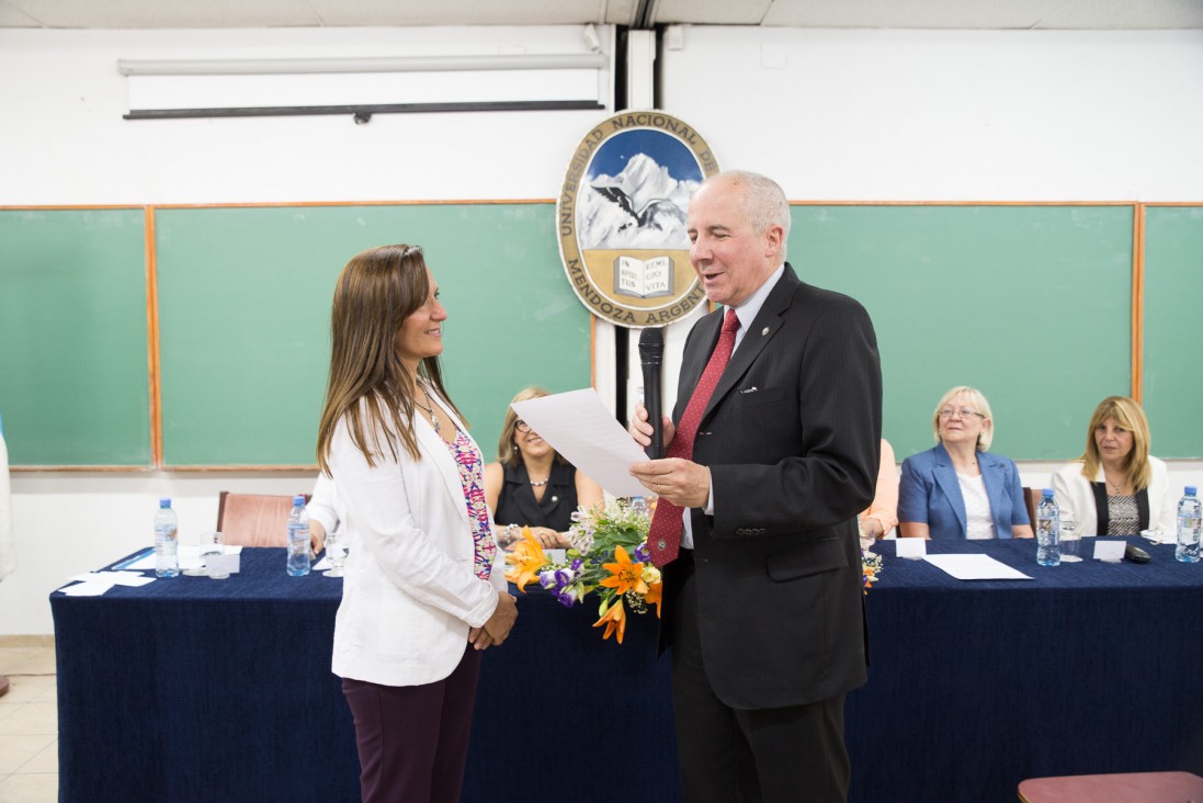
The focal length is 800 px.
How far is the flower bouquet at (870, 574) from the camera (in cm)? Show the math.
Edge pixels: (865, 550), (867, 593)
Actual size ≈ 11.6 cm
Apparent size = √((867 − 865)² + (593 − 550)²) = 43 px
Depth = focal length × actual size ÷ apparent size = 800 × 11.6 ÷ 43 = 215.8 cm
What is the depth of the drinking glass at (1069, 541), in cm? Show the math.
Edge pixels: (1068, 515), (1071, 562)
Actual size ≈ 14.8 cm
Apparent size = √((1071 − 1068)² + (562 − 515)²) = 47 px
Depth = focal length × actual size ÷ apparent size = 800 × 14.8 ÷ 47 = 251.9 cm
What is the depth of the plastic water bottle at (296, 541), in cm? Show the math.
Edge pixels: (298, 495), (298, 577)
Actual size ≈ 23.7 cm
Apparent size = 577 − 495 = 82 px
Depth = focal length × actual size ÷ apparent size = 800 × 23.7 ÷ 82 = 231.2 cm
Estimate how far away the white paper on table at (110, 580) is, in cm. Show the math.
Edge pixels: (76, 576), (154, 580)
Actual size ≈ 22.1 cm
Apparent size = √((154 − 76)² + (580 − 576)²) = 78 px
Depth = focal length × actual size ÷ apparent size = 800 × 22.1 ÷ 78 = 226.7 cm
